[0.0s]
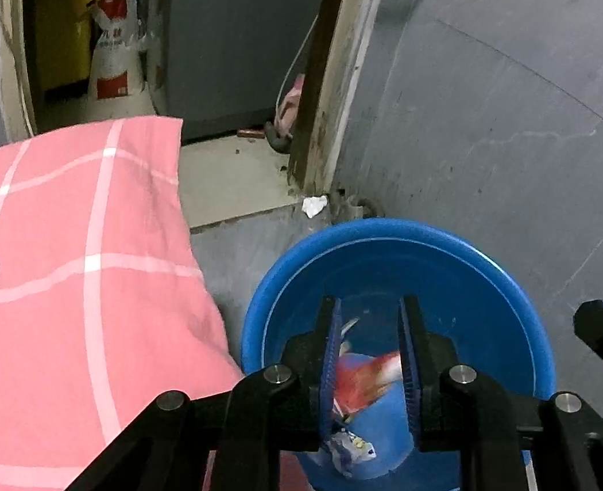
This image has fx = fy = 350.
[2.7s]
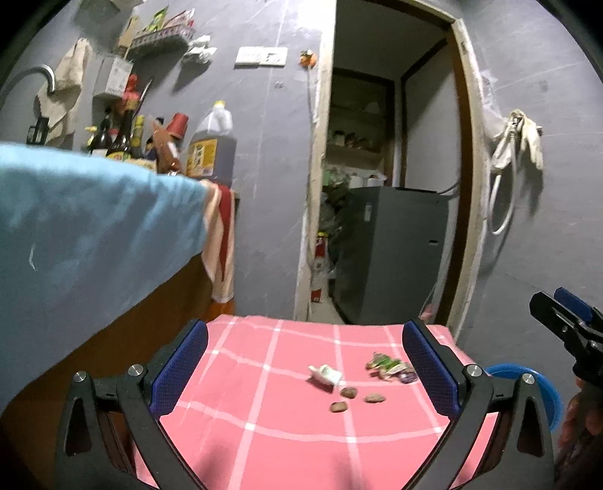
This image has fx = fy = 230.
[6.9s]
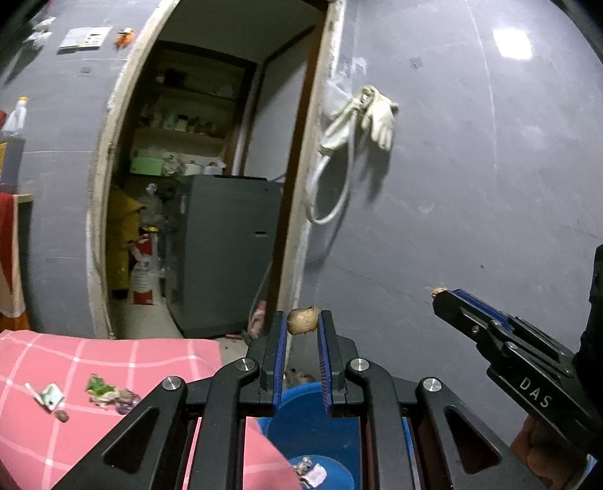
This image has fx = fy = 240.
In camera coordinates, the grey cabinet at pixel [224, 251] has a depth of 1122 millimetres.
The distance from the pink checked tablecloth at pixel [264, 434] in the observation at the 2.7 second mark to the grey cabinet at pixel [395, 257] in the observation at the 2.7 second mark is 1115 millimetres.
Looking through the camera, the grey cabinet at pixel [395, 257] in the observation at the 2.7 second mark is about 1146 millimetres away.
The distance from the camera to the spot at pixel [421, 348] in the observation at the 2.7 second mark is 84 millimetres.
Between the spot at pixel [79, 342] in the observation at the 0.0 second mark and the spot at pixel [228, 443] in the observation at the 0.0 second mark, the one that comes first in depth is the spot at pixel [228, 443] in the observation at the 0.0 second mark.
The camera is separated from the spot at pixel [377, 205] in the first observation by 949 millimetres.
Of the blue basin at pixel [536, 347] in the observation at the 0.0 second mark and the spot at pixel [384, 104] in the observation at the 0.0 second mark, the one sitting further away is the spot at pixel [384, 104] in the observation at the 0.0 second mark.
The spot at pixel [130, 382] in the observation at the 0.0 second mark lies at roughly 130 millimetres from the camera.
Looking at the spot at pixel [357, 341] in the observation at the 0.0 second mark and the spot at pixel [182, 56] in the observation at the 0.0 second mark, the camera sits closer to the spot at pixel [357, 341] in the observation at the 0.0 second mark.
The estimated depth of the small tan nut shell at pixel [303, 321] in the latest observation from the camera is 121 millimetres.
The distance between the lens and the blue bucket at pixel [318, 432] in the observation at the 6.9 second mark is 437 millimetres.
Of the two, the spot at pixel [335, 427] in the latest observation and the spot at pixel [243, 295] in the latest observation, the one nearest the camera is the spot at pixel [335, 427] in the latest observation.
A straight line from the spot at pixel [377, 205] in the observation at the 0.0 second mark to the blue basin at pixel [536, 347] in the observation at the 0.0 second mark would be 717 millimetres long.
